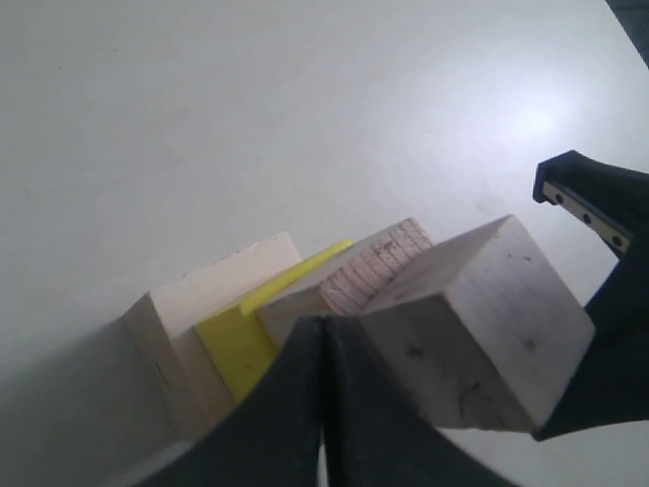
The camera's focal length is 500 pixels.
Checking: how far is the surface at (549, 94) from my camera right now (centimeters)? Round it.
Roughly 58 centimeters.

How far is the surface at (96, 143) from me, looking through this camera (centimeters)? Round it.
About 32 centimeters.

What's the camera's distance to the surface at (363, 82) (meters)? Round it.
The depth is 0.45 meters.

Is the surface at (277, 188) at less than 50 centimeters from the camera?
yes

